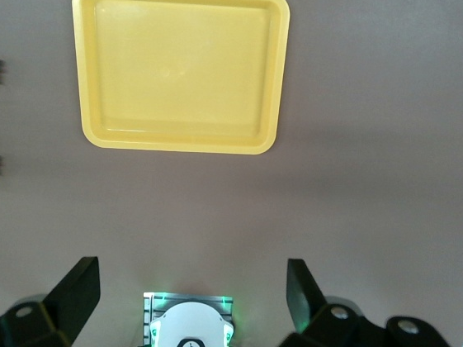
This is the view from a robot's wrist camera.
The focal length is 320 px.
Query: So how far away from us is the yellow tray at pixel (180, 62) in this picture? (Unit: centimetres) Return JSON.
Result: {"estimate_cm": 54.0}
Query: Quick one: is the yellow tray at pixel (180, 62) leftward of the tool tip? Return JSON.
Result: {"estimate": true}
